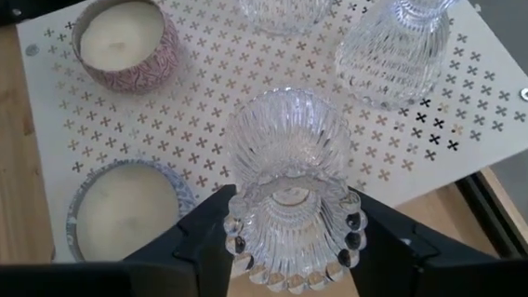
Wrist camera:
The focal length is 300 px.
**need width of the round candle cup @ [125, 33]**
Around 5.9 cm.

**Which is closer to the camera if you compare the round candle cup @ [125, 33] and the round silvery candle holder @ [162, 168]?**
The round silvery candle holder.

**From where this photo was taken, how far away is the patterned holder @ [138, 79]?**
Around 18.0 cm.

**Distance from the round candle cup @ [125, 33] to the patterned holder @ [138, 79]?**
Around 3.4 cm.

